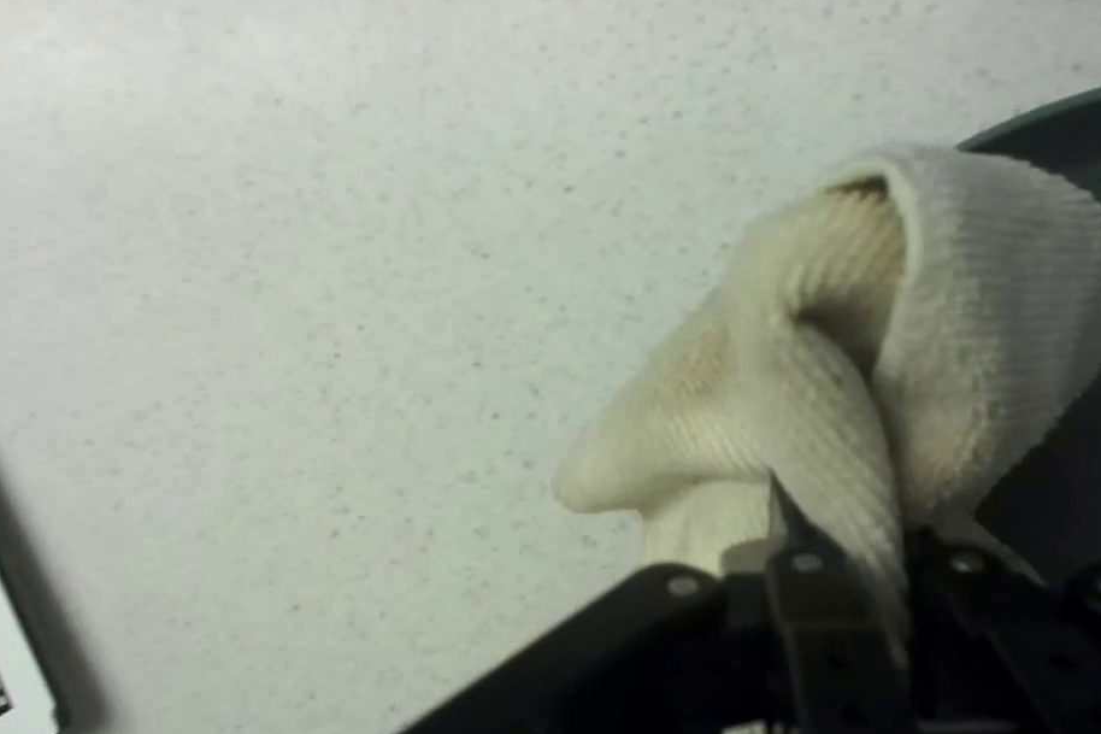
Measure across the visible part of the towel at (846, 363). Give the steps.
Real size ≈ 5.7 cm
Endpoints: (723, 276), (1004, 474)
Size in pixels = √((1004 − 723)² + (474 − 276)²) = 344 px
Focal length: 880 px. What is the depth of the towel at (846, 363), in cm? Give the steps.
Distance = focal length × real size / size in pixels = 880 × 5.7 / 344 = 14.6 cm
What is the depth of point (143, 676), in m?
0.37
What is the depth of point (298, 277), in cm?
30.8
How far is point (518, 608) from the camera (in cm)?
29.7
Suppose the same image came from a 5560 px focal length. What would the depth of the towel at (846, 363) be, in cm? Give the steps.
Distance = focal length × real size / size in pixels = 5560 × 5.7 / 344 = 92.1 cm
